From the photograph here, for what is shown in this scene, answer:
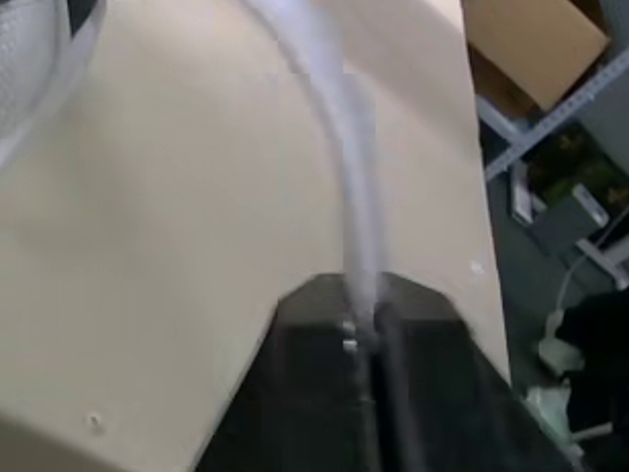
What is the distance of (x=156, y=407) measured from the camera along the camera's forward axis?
122 mm

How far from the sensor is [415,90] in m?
0.255

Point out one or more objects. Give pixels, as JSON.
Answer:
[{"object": "loose strap", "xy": [301, 52]}]

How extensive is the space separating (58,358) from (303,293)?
4.4 cm

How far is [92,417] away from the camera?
0.373ft

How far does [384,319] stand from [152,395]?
0.183 feet

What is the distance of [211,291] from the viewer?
14.5 centimetres

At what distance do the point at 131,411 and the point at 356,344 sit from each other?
55 mm

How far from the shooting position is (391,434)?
2.63 inches

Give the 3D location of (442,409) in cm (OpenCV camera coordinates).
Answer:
(1.1, 1.4, 6.7)

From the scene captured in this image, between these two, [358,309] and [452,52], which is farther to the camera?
[452,52]

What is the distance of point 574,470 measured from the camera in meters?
0.066

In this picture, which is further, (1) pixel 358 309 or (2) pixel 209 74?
(2) pixel 209 74

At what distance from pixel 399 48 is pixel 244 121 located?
10.2cm

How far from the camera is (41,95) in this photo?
0.377 feet

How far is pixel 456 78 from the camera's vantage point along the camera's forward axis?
283 mm

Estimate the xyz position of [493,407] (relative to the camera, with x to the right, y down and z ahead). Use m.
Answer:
(0.015, 0.015, 0.069)

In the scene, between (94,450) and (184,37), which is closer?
(94,450)
